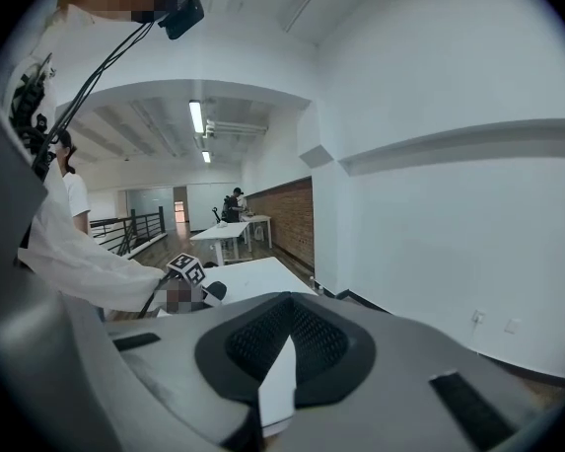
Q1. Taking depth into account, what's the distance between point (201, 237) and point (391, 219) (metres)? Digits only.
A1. 1.905

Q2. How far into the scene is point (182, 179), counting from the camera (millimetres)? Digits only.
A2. 4744

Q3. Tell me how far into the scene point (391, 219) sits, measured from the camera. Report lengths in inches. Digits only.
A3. 39.3

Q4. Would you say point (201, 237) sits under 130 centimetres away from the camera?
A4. no

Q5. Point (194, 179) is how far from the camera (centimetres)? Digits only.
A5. 491.8

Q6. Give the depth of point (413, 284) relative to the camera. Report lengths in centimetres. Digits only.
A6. 86.3

